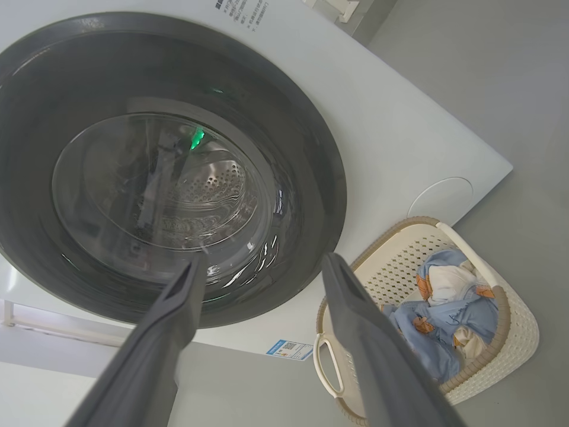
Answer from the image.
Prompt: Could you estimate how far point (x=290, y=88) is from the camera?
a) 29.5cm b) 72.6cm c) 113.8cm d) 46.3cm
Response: a

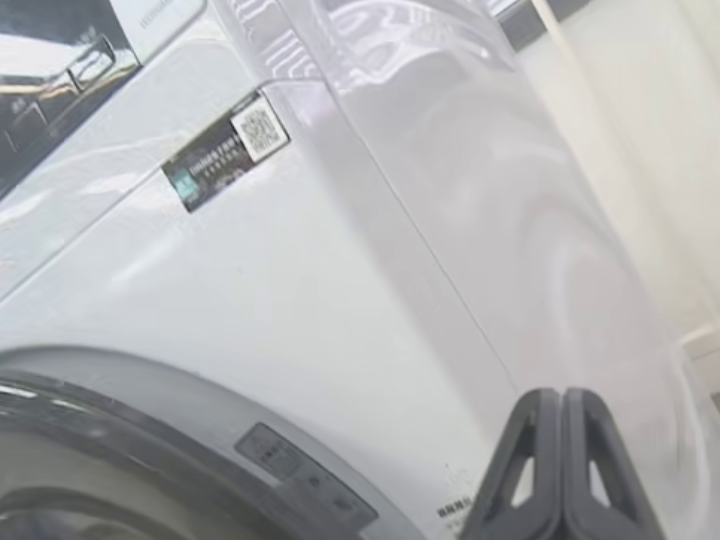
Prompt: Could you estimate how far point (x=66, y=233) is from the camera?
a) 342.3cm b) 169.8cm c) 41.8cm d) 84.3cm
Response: c

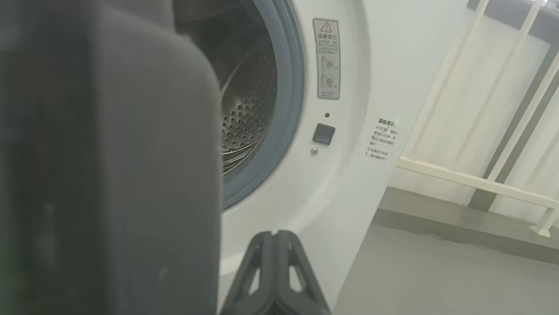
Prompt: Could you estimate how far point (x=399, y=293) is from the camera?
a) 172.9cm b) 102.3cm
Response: b

